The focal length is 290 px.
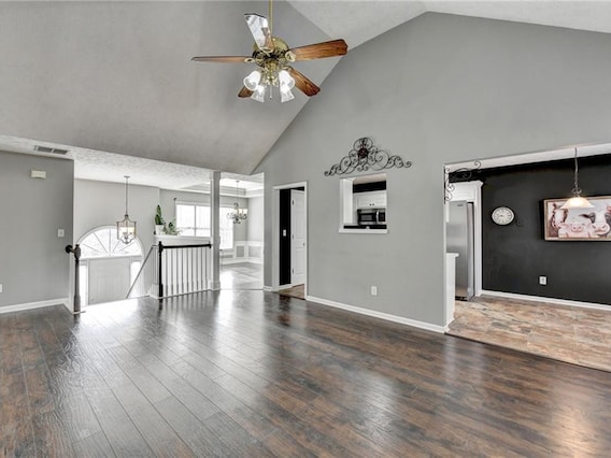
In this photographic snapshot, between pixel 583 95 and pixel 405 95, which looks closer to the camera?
pixel 583 95

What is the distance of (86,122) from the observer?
12.5 feet

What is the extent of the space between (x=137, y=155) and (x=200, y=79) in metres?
1.69

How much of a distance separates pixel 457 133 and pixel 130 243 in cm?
912

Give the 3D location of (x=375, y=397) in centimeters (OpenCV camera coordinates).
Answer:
(56, 135, 233)

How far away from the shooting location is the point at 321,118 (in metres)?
5.17

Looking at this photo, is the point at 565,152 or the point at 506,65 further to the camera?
the point at 565,152

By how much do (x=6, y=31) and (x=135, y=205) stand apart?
6.32m

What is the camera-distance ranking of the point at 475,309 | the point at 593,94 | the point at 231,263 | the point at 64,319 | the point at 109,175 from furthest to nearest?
the point at 231,263, the point at 109,175, the point at 475,309, the point at 64,319, the point at 593,94

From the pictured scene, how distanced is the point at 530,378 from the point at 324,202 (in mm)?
3499

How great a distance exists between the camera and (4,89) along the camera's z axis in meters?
3.15

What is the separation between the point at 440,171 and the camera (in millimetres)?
3840

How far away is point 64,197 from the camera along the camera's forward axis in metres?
4.90

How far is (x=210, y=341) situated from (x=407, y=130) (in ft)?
12.5

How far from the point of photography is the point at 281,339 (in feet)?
11.5

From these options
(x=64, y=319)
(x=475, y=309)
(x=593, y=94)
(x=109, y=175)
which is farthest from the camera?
(x=109, y=175)

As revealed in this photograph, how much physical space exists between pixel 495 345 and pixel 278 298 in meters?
3.42

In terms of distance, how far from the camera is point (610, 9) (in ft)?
8.03

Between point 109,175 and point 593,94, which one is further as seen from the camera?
point 109,175

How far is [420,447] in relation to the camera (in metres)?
1.81

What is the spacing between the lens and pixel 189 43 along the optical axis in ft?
11.8

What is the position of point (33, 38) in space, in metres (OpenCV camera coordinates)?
(-2.82, -1.98, 2.89)

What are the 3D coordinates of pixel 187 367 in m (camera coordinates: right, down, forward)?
(-1.15, 1.34, 2.76)
